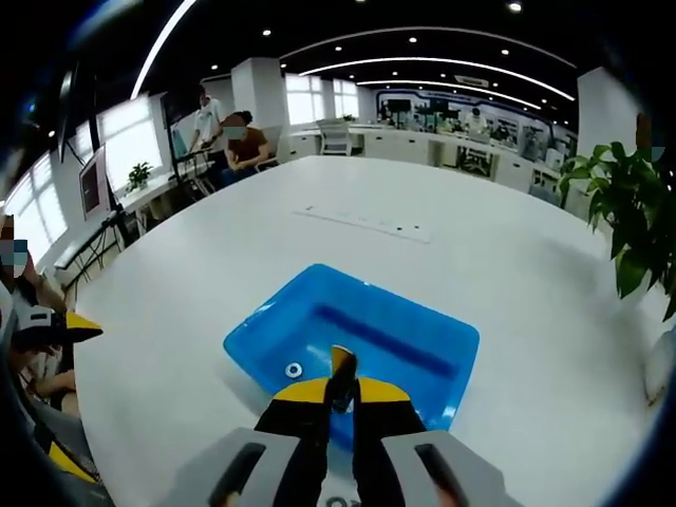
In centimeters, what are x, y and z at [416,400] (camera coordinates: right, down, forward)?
(6.3, 11.1, 15.6)

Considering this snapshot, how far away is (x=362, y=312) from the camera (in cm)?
20.9

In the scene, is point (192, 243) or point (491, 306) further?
point (192, 243)

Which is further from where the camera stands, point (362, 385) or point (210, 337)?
point (210, 337)

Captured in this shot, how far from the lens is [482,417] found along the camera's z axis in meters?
0.13

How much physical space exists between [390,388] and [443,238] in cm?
31.7

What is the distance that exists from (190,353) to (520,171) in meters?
2.58

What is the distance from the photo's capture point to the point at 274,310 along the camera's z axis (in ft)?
0.63

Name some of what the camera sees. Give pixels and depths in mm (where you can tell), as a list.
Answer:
- power strip (364, 222): 399 mm
- potted plant (624, 211)
- washer (293, 371): 186 mm
- tweezers (340, 364)
- container (401, 349): 194 mm

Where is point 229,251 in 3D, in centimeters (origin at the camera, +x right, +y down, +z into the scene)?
(-19.3, -2.9, 35.4)

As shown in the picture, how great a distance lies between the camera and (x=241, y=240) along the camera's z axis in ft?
1.25

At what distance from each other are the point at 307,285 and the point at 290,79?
5.53 meters

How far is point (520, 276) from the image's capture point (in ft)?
0.86

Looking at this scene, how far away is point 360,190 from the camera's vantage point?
21.02 inches

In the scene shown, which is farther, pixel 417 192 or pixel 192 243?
pixel 417 192

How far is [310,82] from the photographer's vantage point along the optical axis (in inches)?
154.80

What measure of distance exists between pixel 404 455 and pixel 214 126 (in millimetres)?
2613

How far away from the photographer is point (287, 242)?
362mm
